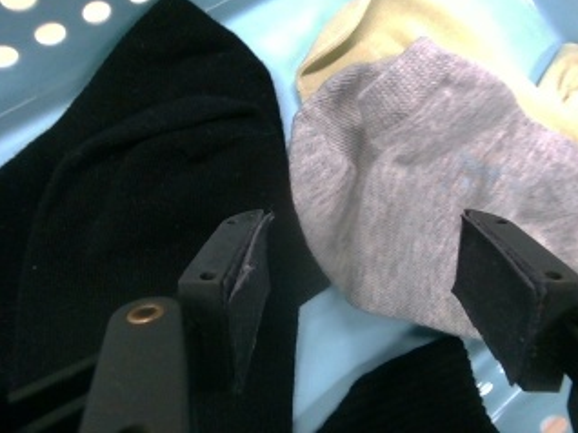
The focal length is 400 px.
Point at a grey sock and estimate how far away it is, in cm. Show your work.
Position in the image: (448, 188)
Endpoints: (367, 308), (524, 113)
Size in the image = sqrt((524 - 367)**2 + (308 - 113)**2) = 250 px
Real size ~ 7.9 cm
Distance from the camera = focal length * real size / size in the image = 400 * 7.9 / 250 = 12.6 cm
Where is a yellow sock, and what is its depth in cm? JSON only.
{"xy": [577, 86], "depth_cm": 16.2}
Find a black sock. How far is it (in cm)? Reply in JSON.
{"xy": [111, 206], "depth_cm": 11.7}
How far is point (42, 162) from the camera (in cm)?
11.7
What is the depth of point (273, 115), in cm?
13.8
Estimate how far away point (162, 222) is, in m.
0.120
